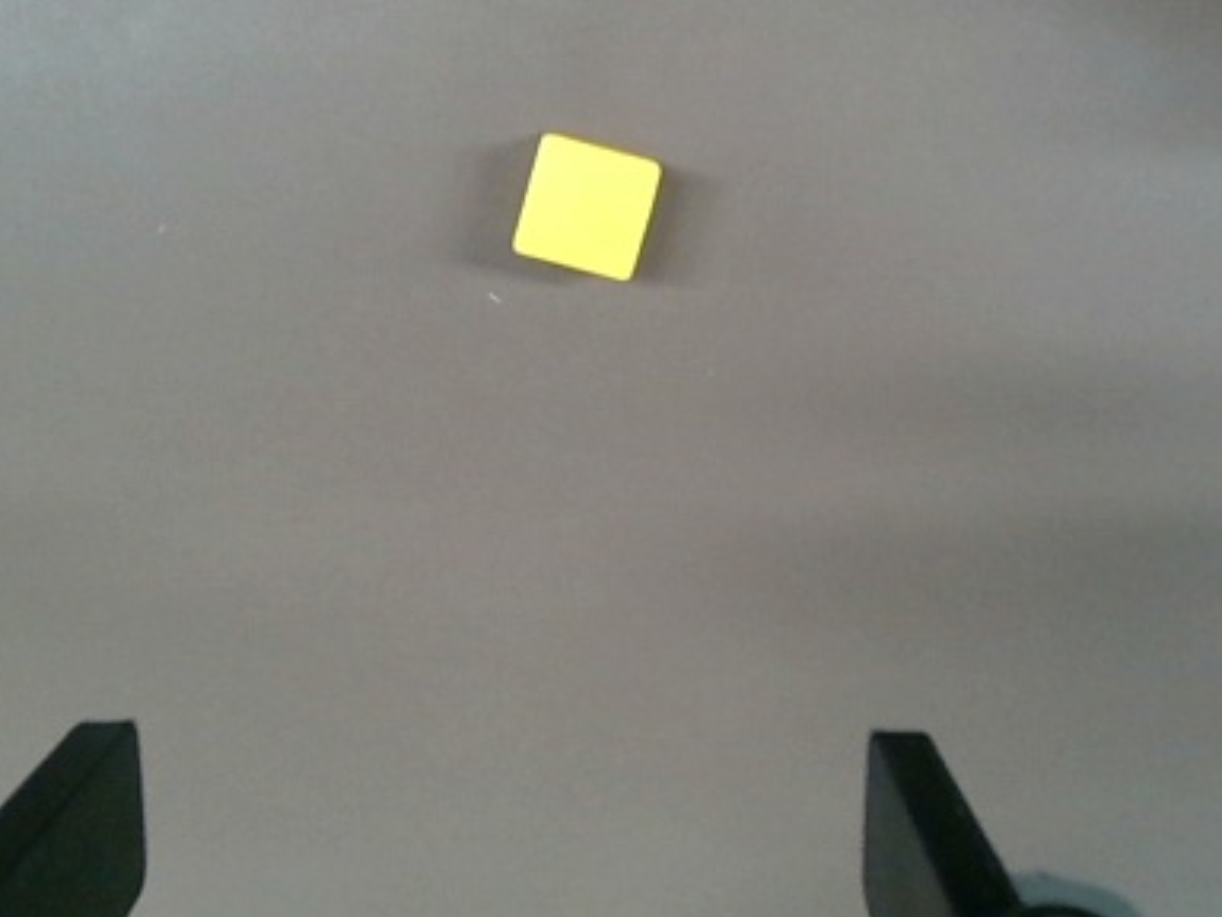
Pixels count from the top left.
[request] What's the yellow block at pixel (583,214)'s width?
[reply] Approximately 2 in
